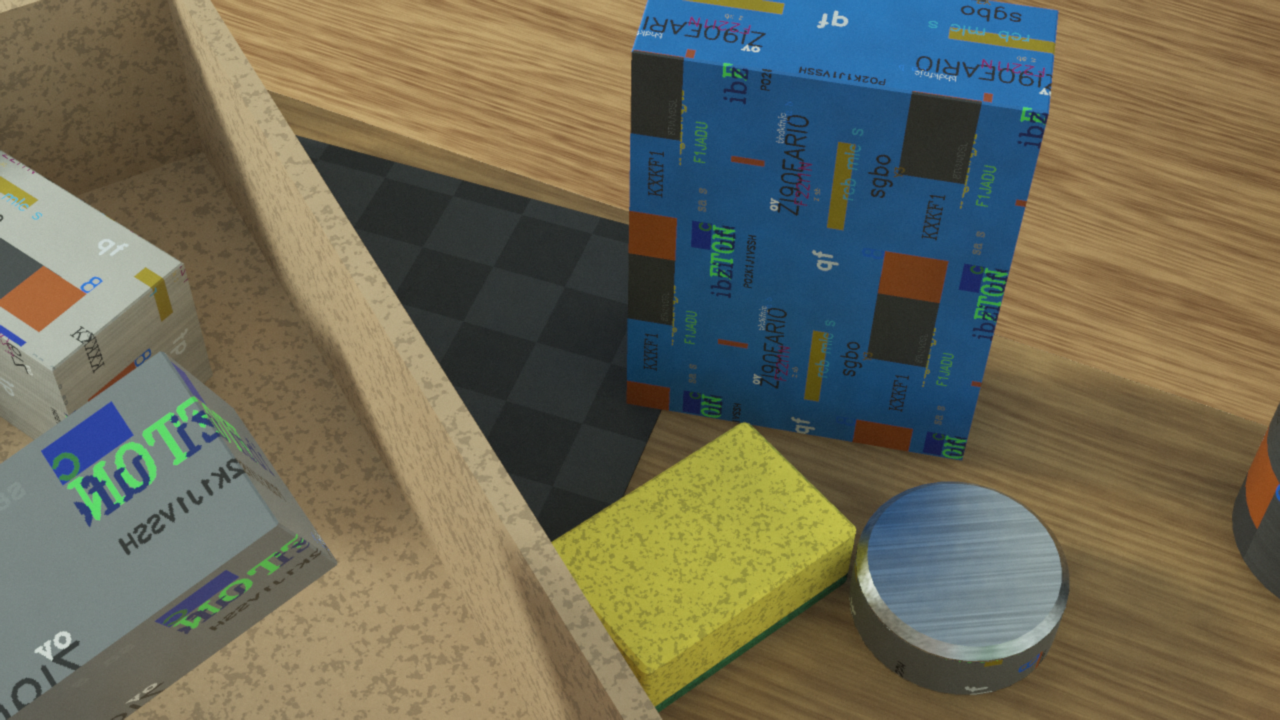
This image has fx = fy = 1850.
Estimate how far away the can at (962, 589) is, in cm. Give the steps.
True size ≈ 8.3 cm
Endpoints: (855, 557), (1060, 619)
Size in the image = √((1060 - 855)² + (619 - 557)²) = 214 px
Distance from the camera = focal length · true size / size in the image = 1850 · 8.3 / 214 = 71.8 cm
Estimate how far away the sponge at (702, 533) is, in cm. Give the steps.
True size ≈ 7.8 cm
Endpoints: (663, 472), (767, 636)
Size in the image = √((767 - 663)² + (636 - 472)²) = 194 px
Distance from the camera = focal length · true size / size in the image = 1850 · 7.8 / 194 = 74.4 cm
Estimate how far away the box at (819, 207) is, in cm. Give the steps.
True size ≈ 14.9 cm
Endpoints: (630, 181), (1017, 236)
Size in the image = √((1017 - 630)² + (236 - 181)²) = 391 px
Distance from the camera = focal length · true size / size in the image = 1850 · 14.9 / 391 = 70.5 cm
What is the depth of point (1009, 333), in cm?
176.5
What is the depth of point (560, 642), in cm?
62.9
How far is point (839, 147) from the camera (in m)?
0.680
